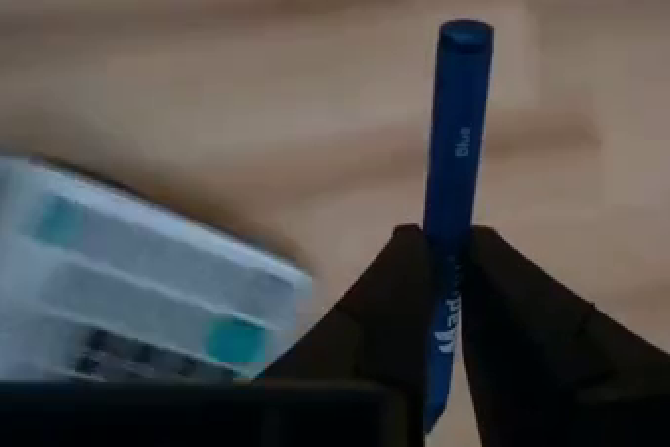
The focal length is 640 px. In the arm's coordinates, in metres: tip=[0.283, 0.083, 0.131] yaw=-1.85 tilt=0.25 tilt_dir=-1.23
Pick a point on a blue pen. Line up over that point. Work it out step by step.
Blue pen: at (449, 169)
Going straight down, the gripper lands at: (348, 129)
Error right in the image ~ -0.005 m (measured in the arm's xy plane; from this camera angle, the point appears right of the landing spot)
Error up in the image ~ 0.020 m (measured in the arm's xy plane; from this camera angle, the point appears below the landing spot)
Image right, in the arm's axes = (cos(yaw), sin(yaw)) = (cos(-1.85), sin(-1.85)) = (-0.276, -0.961)
Image up, in the arm's axes = (-sin(yaw), cos(yaw)) = (0.961, -0.276)
Move = error right * image right + error up * image up = -0.005 * (-0.276, -0.961) + 0.020 * (0.961, -0.276) = (0.021, -0.001) m
Target = tip + move = (0.283, 0.083) + (0.021, -0.001) = (0.304, 0.082) m
Length of the move = sqrt(0.021**2 + (-0.001)**2) = 0.021 m
Lined up before moving (within 0.02 m)? 0.021 >= 0.02, so no
